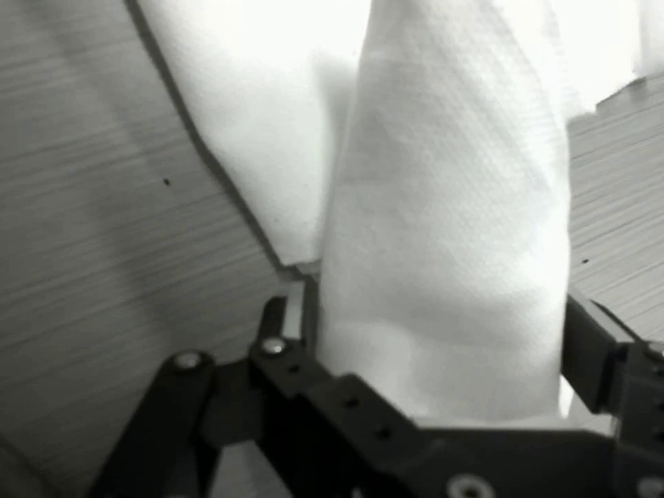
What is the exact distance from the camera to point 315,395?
95 millimetres

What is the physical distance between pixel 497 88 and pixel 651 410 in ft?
0.248

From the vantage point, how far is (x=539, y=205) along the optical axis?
131 mm

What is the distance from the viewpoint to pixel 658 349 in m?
0.125

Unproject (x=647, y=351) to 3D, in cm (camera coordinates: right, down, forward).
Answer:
(7.7, 2.5, 12.4)

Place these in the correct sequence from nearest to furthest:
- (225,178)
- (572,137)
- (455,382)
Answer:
(455,382) < (225,178) < (572,137)

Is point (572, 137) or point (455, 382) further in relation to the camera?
point (572, 137)

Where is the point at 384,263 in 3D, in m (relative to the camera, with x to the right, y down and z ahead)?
(0.015, 0.004, 0.141)

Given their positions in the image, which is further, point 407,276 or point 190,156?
point 190,156

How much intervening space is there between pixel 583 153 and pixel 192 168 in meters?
0.161

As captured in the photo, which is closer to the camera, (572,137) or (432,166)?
(432,166)

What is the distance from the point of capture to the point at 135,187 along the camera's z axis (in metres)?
0.162

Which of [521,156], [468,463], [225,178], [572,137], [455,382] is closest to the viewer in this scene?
[468,463]

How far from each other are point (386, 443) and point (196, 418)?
0.037m

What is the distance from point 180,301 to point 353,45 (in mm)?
100

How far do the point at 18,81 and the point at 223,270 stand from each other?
82 mm

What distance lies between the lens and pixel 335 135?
0.517 ft

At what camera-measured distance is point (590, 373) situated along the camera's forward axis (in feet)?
0.457

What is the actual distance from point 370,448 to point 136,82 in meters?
0.131

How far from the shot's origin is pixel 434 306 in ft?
0.456

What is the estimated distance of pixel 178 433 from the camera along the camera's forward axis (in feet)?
0.294

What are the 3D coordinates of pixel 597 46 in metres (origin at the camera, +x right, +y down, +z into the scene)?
(0.102, -0.078, 0.195)

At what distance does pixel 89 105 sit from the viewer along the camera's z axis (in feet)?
0.508
